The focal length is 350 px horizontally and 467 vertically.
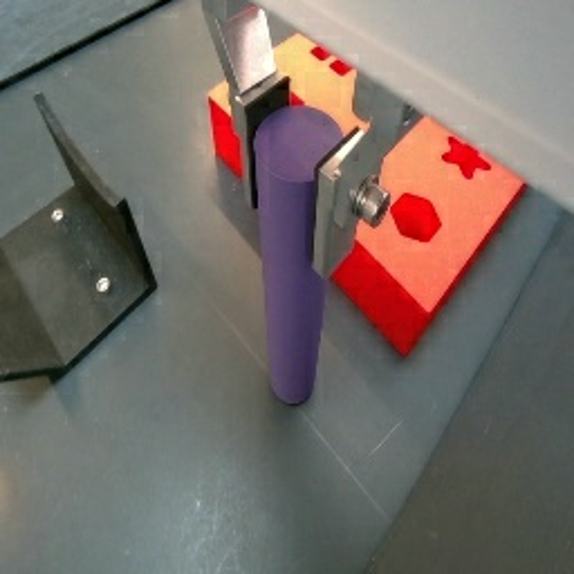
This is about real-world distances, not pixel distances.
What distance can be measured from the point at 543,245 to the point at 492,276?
2.34 inches

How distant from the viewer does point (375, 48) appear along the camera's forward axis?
7.1 centimetres

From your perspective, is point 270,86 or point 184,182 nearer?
point 270,86

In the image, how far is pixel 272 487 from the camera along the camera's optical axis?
0.219m

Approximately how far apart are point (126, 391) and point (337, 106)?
0.238 meters

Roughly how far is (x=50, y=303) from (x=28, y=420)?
6.5cm

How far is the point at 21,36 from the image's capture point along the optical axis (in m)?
0.391

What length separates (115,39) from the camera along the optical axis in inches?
16.98

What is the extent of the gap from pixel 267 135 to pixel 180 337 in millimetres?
162

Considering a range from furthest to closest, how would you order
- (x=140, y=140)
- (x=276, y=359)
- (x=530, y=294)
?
1. (x=140, y=140)
2. (x=530, y=294)
3. (x=276, y=359)

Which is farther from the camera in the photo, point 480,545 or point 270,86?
point 480,545

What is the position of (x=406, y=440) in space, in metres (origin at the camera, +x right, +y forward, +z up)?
(0.084, 0.231, -0.077)

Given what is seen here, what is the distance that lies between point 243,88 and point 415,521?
0.191 meters

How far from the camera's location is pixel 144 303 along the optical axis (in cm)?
27.3

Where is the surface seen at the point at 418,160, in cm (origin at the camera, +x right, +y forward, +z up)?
(10.7, 27.2, 7.4)

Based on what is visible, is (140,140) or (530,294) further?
(140,140)

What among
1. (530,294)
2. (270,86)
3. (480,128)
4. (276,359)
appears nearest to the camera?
(480,128)

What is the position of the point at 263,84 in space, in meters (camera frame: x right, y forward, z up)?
(-0.007, 0.135, 0.059)

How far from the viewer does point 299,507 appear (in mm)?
214

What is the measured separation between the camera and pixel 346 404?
241mm

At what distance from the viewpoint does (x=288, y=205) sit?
0.432ft

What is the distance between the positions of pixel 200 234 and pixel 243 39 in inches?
7.38

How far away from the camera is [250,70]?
13.2 centimetres
